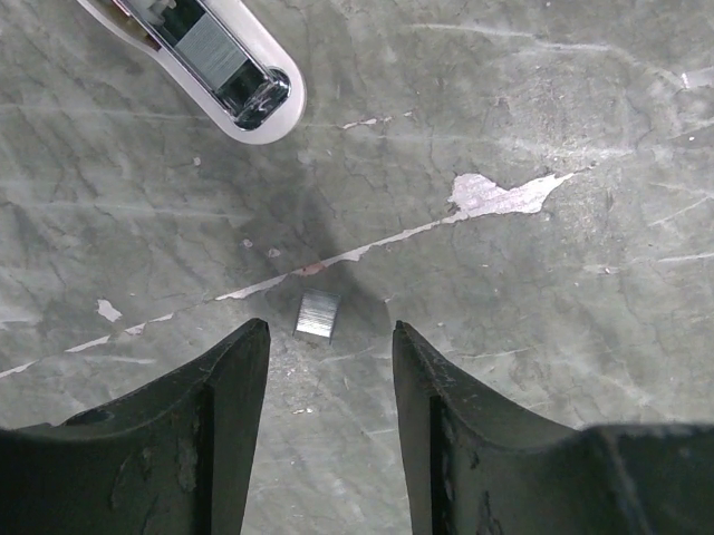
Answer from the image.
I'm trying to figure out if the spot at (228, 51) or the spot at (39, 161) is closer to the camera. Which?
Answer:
spot at (228, 51)
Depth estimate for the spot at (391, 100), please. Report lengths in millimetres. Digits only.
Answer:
139
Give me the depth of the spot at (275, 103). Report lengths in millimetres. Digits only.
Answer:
129
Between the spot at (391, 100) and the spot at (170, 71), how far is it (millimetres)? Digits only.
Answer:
61
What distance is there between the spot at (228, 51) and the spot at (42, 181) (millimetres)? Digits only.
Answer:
75
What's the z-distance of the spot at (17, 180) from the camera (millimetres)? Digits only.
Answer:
146
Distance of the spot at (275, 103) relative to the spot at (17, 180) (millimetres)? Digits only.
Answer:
87
